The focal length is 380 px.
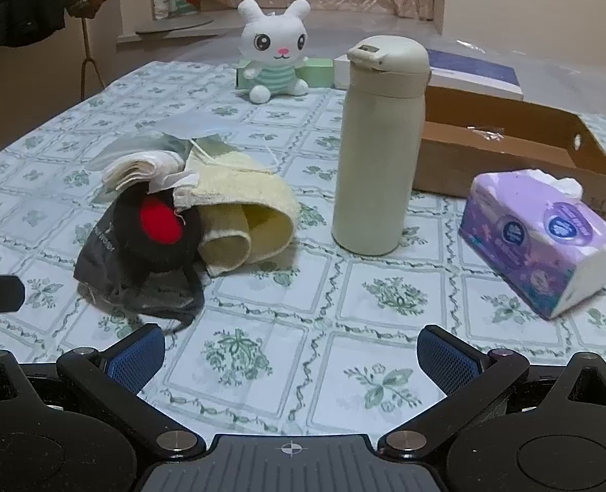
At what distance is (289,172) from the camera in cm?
45.4

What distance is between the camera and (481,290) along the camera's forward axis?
30.4cm

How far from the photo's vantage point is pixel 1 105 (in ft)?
3.664

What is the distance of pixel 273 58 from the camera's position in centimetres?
60.0

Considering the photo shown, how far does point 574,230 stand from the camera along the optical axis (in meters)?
0.253

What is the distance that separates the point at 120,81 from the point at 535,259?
0.836 metres

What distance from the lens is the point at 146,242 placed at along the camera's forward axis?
10.88 inches

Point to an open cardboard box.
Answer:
(517, 150)

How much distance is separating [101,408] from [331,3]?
2314 mm

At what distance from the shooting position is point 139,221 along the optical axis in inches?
11.26

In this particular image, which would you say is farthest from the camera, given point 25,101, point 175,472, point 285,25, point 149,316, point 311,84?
point 25,101

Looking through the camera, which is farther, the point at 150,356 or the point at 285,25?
the point at 285,25

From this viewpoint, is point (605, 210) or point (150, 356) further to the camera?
point (605, 210)

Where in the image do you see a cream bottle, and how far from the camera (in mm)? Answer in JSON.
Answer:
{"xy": [378, 150], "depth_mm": 288}

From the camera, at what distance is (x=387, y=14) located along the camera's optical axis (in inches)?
72.78

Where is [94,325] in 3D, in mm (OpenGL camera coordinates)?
(-164, -64, -274)

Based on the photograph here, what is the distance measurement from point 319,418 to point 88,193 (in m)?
0.371

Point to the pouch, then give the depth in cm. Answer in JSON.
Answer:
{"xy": [104, 260], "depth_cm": 29.1}

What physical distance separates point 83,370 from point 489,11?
1577 mm

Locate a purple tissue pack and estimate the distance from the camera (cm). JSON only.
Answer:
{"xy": [540, 239], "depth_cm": 26.6}

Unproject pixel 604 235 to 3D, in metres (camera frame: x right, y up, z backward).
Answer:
(0.250, 0.007, -0.254)
